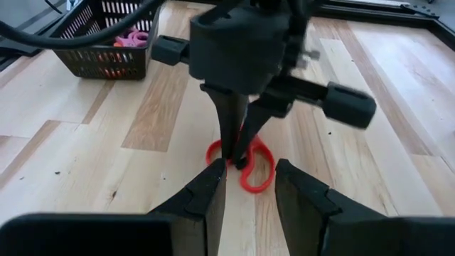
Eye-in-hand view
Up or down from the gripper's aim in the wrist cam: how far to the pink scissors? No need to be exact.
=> up: 60 mm
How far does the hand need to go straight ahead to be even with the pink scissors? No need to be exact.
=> 272 mm
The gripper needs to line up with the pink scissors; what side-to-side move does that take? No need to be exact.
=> left: 152 mm
